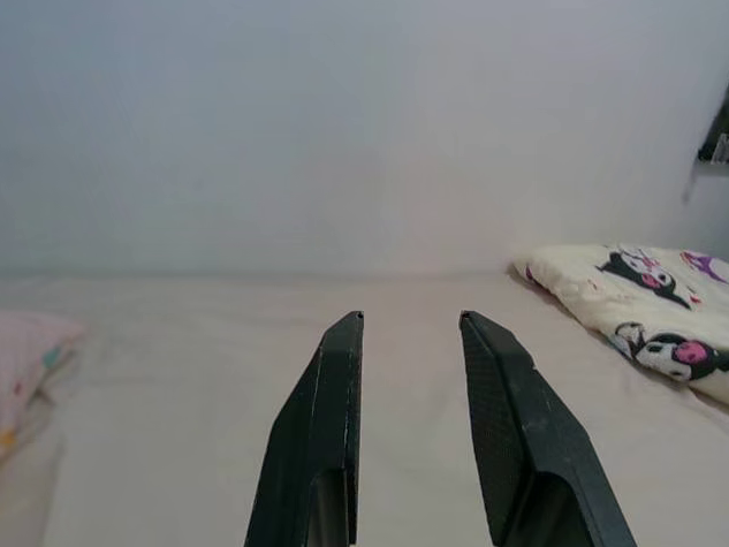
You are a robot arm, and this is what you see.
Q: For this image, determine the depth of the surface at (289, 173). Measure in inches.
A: Close to 35.1 in.
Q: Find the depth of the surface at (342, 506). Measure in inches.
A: Roughly 2.7 in.
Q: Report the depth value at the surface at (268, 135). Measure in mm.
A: 856 mm, roughly.
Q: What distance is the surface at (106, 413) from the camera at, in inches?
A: Close to 22.0 in.
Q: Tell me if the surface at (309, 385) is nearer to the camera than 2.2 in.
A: No.
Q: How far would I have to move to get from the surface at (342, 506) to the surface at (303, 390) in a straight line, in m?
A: 0.019 m
